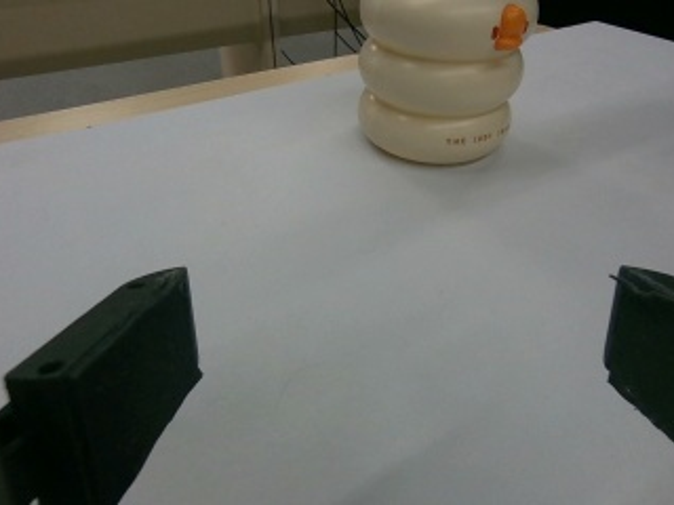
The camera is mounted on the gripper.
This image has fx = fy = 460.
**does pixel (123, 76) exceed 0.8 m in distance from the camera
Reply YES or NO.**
YES

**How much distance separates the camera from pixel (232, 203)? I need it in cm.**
I'd estimate 26.5 cm.

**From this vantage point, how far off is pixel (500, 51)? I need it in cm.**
Looks like 24.0 cm.

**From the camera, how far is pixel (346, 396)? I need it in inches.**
Roughly 6.7 in from the viewpoint.

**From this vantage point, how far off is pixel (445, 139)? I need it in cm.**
Looks like 27.3 cm.

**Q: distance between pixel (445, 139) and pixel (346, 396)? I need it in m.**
approx 0.172 m

